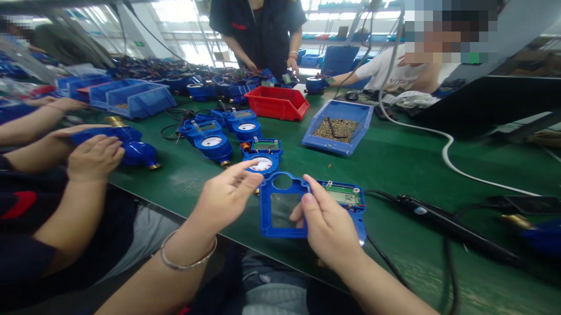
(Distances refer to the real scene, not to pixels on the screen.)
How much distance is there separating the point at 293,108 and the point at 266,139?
29.9 cm

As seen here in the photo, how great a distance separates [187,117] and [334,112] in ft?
2.057

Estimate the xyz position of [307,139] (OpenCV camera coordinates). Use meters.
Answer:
(0.110, -0.081, 0.461)

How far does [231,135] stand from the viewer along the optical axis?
50.0cm

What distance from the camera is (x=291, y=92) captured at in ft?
2.095

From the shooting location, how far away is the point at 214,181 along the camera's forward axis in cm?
16.7

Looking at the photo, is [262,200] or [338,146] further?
[338,146]

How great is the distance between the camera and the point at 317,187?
0.181 meters

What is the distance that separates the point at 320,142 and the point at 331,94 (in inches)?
29.52

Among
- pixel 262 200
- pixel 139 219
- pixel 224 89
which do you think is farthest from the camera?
pixel 224 89

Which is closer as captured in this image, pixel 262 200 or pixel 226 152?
pixel 262 200

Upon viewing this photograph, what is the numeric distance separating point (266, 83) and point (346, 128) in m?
0.521

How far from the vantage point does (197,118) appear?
1.828ft

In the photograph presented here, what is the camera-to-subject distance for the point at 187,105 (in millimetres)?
904

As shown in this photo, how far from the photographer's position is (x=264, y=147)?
35.5cm

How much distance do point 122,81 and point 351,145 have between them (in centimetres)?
125.6

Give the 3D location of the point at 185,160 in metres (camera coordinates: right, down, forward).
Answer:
(-0.291, 0.014, 0.457)

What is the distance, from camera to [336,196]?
249 mm

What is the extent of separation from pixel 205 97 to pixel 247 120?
0.550 metres

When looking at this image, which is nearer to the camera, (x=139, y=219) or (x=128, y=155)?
(x=128, y=155)

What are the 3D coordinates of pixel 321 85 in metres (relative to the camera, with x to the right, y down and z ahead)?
(0.289, -0.588, 0.842)

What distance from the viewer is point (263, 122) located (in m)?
0.645

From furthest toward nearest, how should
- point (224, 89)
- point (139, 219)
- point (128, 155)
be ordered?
point (224, 89) > point (139, 219) > point (128, 155)
